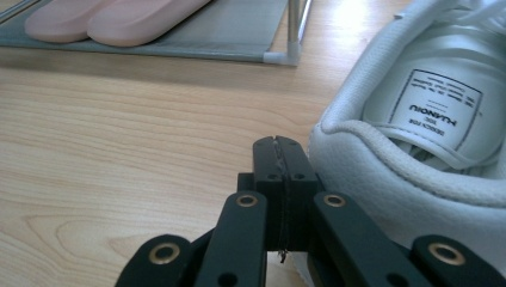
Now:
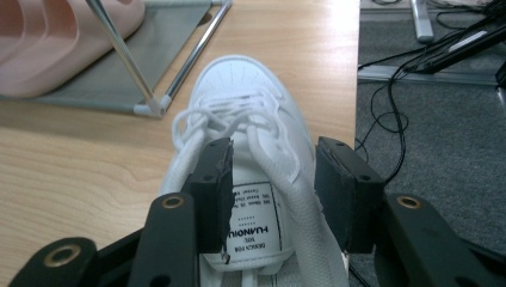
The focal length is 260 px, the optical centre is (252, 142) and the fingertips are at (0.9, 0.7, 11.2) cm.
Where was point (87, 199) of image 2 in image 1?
[241, 143]
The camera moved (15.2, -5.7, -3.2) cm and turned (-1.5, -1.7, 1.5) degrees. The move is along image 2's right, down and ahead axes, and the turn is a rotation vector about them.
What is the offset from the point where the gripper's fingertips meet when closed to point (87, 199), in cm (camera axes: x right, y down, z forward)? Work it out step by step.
Same point in image 1: (241, 143)
Lens distortion: small
Corrected for the turn = (241, 143) rotated by (1.5, 1.7, -1.5) degrees = (249, 136)
Parallax in x = 249 - 87 = 162 px
Pixels from centre = 249 - 252 = -3 px
Depth = (focal length * move right - pixels from centre * move ahead) / parallax = (260 * 15.2 - (-3) * (-3.2)) / 162 = (3952 - 9.6) / 162 = 3942.4 / 162 = 24.3 cm
Right of the camera = (x - centre x) * depth / focal length = (87 - 252) * 24.3 / 260 = -15.4 cm
Down from the camera = (y - centre y) * depth / focal length = (199 - 142) * 24.3 / 260 = 5.3 cm
Offset = (right, down, depth) - fingertips = (-15.4, 5.3, 24.3) - (0.9, 0.7, 11.2) = (-16.3, 4.6, 13.1) cm
Between the fingers? no
